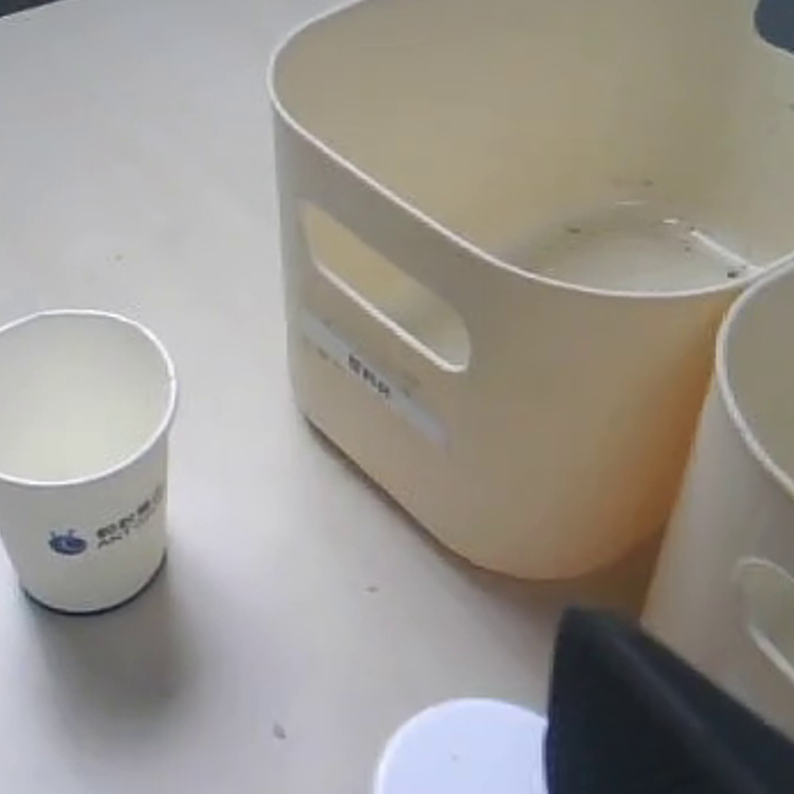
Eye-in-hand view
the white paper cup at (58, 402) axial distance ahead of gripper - 25.4 centimetres
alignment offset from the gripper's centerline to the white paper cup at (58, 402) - left 6.0 centimetres, then down 6.6 centimetres
